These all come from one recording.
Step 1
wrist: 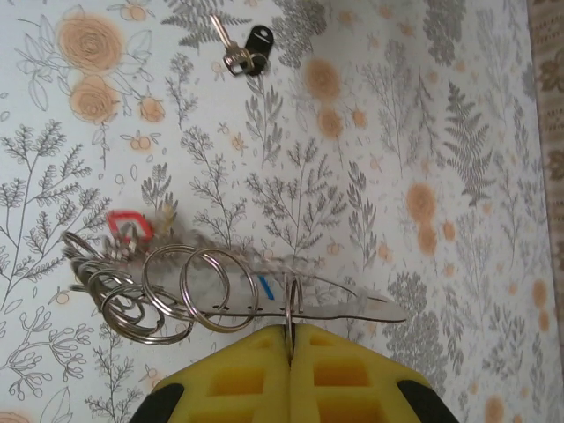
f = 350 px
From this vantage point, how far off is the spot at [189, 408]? Estimated at 5.7 cm.
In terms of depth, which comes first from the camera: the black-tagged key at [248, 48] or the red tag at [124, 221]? The closer one is the red tag.
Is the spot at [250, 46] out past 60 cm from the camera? no
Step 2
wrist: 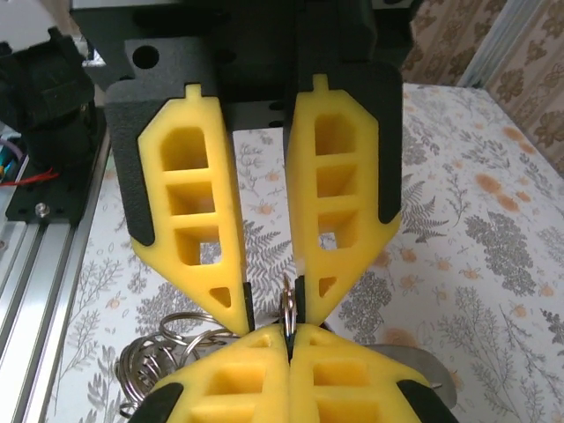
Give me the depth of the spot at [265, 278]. Maybe 36.5 cm.
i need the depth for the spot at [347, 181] Roughly 9.3 cm.
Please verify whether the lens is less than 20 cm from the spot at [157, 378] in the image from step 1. no
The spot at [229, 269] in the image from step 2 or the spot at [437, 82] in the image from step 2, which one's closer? The spot at [229, 269] in the image from step 2 is the nearer one.
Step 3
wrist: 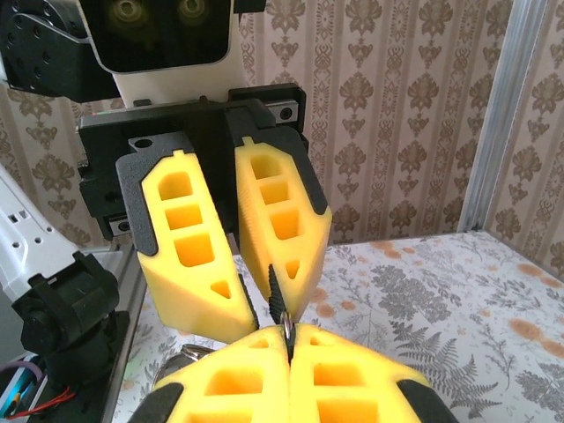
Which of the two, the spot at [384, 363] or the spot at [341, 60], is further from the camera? The spot at [341, 60] sits farther back.
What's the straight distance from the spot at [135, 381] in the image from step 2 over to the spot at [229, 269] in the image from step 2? Roughly 23.6 cm.
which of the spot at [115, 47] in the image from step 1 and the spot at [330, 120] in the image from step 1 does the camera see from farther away The spot at [330, 120] in the image from step 1 lies farther out.
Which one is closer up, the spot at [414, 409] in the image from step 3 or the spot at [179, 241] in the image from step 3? The spot at [414, 409] in the image from step 3.
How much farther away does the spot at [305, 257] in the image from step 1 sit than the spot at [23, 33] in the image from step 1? by 8.9 cm
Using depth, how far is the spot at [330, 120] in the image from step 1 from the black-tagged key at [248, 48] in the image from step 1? Close to 10.0 cm.
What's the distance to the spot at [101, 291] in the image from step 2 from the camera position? Somewhere near 32.8 cm.
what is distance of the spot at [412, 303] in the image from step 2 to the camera Somewhere near 37.4 cm.
